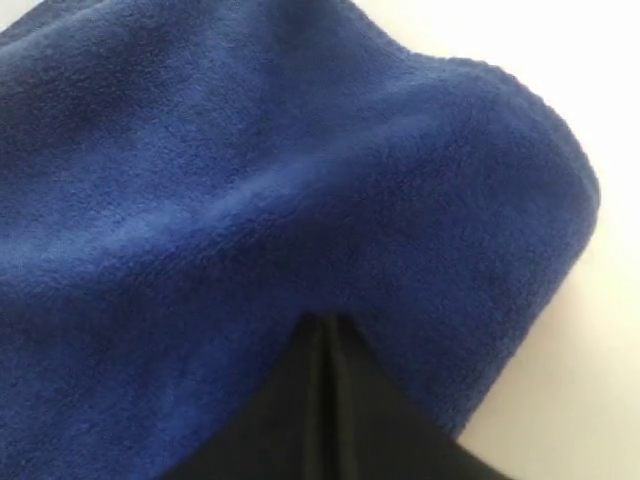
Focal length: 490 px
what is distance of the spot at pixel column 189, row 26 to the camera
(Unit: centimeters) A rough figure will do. It's about 14 centimeters away.
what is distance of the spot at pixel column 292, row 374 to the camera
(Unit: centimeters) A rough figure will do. It's about 9 centimeters away.
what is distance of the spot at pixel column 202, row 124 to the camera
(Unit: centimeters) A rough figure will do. It's about 13 centimeters away.
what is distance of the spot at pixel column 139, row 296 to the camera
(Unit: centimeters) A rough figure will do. It's about 11 centimeters away.
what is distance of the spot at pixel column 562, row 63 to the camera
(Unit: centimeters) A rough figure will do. It's about 19 centimeters away.
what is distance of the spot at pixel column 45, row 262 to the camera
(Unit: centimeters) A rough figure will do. It's about 11 centimeters away.
